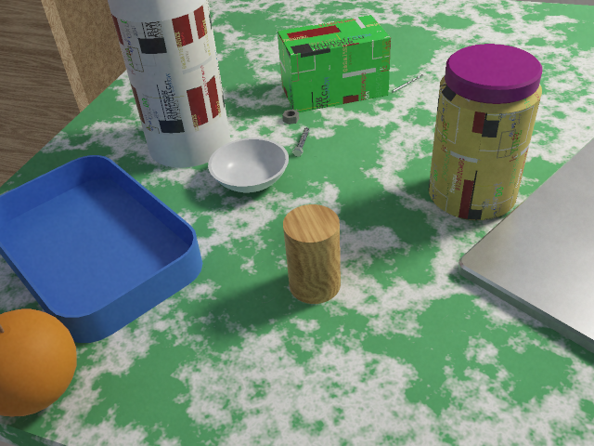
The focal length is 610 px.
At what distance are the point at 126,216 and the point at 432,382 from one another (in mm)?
313

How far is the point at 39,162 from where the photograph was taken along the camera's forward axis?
0.642 meters

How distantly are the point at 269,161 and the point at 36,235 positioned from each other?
230 mm

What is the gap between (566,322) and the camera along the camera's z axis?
0.432 meters

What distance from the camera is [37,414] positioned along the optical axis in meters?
0.416

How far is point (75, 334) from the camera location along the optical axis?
17.85 inches

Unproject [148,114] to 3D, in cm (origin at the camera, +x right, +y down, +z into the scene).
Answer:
(-14.4, -10.5, 58.4)

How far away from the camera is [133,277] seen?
0.504 metres

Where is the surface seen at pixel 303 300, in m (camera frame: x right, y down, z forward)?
(0.005, 0.061, 0.476)

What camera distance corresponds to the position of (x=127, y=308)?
1.517 feet

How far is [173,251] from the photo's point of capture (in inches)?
20.63

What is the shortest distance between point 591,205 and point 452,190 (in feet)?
0.396

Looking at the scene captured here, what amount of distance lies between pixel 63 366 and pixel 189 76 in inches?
11.19

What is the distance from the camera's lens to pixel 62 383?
400 mm

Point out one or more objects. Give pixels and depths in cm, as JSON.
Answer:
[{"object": "cylinder", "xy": [313, 253], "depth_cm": 43.7}, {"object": "bowl", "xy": [249, 163], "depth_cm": 60.9}, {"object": "box", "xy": [334, 62], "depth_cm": 65.2}, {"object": "tray", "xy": [93, 245], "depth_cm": 53.5}]

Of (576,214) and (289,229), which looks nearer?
(289,229)
